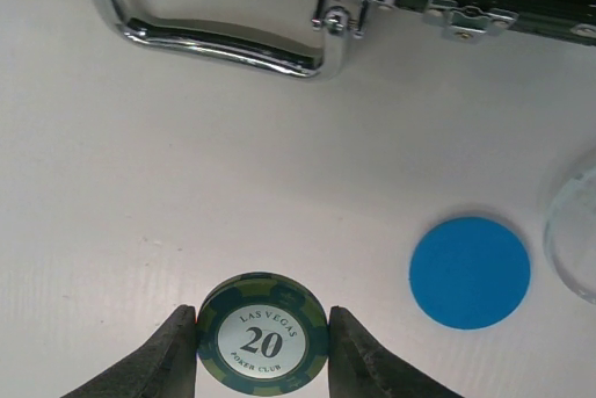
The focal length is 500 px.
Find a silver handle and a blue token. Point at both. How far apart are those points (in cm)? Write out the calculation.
Silver handle: pixel (182, 38), depth: about 21.0 cm
Blue token: pixel (470, 263), depth: about 21.6 cm
Difference in the image plane: about 15.6 cm
Depth difference = 21.6 - 21.0 = 0.6 cm
Straight-line distance = sqrt(difference in the image plane^2 + depth difference^2) = sqrt(15.6^2 + 0.6^2) = 15.6 cm
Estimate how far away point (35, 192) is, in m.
0.252
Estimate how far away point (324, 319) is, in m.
0.141
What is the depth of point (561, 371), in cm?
22.3
